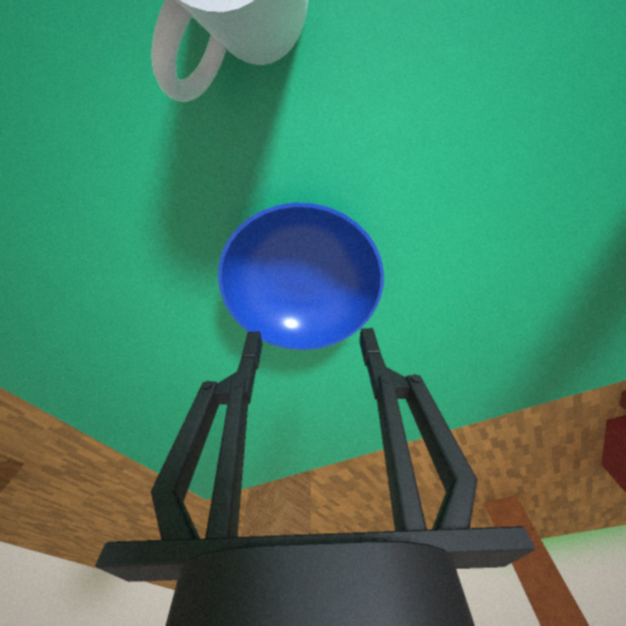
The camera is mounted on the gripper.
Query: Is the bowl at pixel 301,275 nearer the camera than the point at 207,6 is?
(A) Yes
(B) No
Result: (B)
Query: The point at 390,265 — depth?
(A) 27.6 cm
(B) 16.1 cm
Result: (A)
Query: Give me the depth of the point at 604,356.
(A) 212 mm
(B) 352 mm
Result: (B)
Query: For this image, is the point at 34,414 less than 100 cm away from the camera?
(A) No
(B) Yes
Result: (A)
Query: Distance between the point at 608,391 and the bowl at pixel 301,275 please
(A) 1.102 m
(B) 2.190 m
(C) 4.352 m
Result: (B)
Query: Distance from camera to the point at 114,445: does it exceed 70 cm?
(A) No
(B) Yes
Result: (A)
